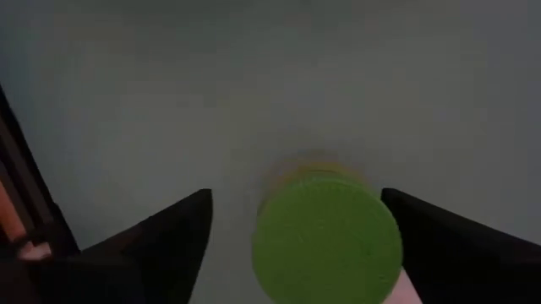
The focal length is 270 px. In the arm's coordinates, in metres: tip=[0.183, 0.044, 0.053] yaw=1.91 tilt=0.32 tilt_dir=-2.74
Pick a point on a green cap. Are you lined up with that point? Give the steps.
Green cap: at (328, 241)
Where the gripper would land: (298, 202)
Offset right in the image ≈ 0.006 m
Offset up in the image ≈ -0.004 m
Image right, in the arm's axes = (cos(yaw), sin(yaw)) = (cos(1.91), sin(1.91)) = (-0.333, 0.943)
Image up, in the arm's axes = (-sin(yaw), cos(yaw)) = (-0.943, -0.333)
Move = offset right * image right + offset up * image up = 0.006 * (-0.333, 0.943) + (-0.004) * (-0.943, -0.333) = (0.002, 0.007) m
New position = tip + move = (0.183, 0.044) + (0.002, 0.007) = (0.185, 0.051) m
Distance to move = sqrt(0.002^2 + 0.007^2) = 0.007 m
Lined up (within 0.02 m)? 0.007 < 0.02, so yes
